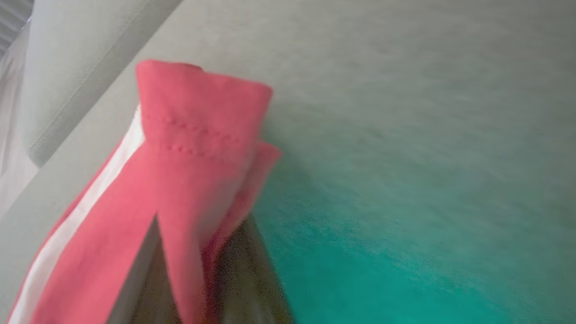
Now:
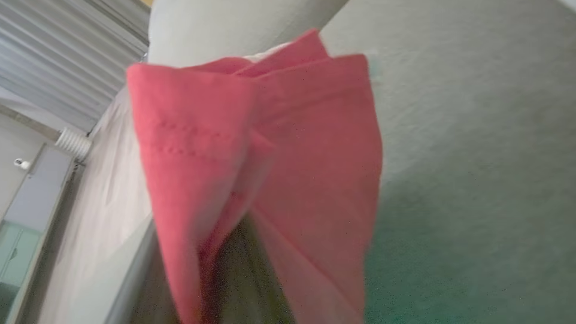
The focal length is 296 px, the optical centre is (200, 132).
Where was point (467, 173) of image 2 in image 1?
[354, 140]
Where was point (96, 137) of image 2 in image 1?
out of view
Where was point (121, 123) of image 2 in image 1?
[17, 80]
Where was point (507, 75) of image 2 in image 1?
[407, 11]
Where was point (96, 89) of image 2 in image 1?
out of view
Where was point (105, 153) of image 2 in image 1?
out of view
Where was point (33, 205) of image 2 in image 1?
out of view
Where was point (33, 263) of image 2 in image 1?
out of view
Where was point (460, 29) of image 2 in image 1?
out of view
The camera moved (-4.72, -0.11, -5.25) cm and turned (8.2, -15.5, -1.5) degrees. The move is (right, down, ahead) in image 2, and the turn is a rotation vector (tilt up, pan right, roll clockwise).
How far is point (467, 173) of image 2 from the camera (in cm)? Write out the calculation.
Match in image 1: (354, 140)
Lens distortion: too large to triangulate
Depth ~ 14.4 cm
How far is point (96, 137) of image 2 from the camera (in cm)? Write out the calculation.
Match in image 1: out of view, so can't triangulate
Depth ~ 349.7 cm
